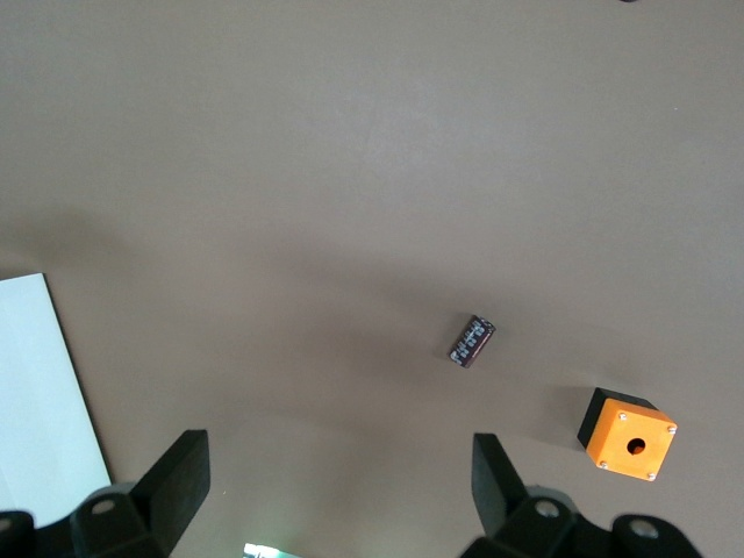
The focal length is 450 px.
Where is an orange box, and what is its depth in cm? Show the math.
Position in the image: (626, 435)
Endpoints: (613, 471), (639, 399)
Size in the image = sqrt((639 - 613)^2 + (471 - 399)^2) = 77 px
Actual size: about 9.5 cm
Distance = focal length * actual size / size in the image = 450 * 9.5 / 77 = 55.5 cm
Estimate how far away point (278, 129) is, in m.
0.538
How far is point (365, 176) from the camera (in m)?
0.543
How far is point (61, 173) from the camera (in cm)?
56.5
